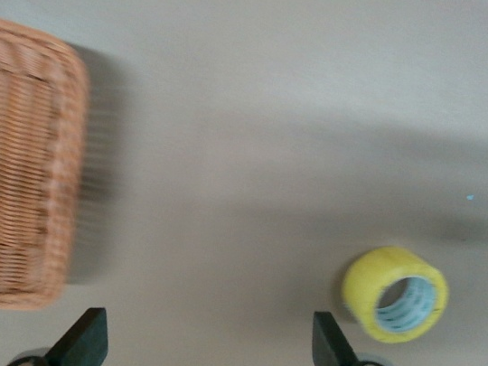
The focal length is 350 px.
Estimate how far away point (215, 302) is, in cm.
42.7
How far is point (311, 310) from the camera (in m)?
0.453
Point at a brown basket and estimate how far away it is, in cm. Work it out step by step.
Pixel: (14, 82)
Endpoints: (14, 23), (14, 308)
Apparent size = 308 - 23 = 285 px
Actual size ~ 24.4 cm
Depth = focal length * actual size / apparent size = 350 * 24.4 / 285 = 30.0 cm
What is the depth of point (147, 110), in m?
0.350
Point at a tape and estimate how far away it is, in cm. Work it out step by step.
Pixel: (401, 322)
Endpoints: (367, 253), (425, 332)
Apparent size = sqrt((425 - 367)**2 + (332 - 253)**2) = 98 px
Actual size ~ 12.0 cm
Depth = focal length * actual size / apparent size = 350 * 12.0 / 98 = 42.9 cm
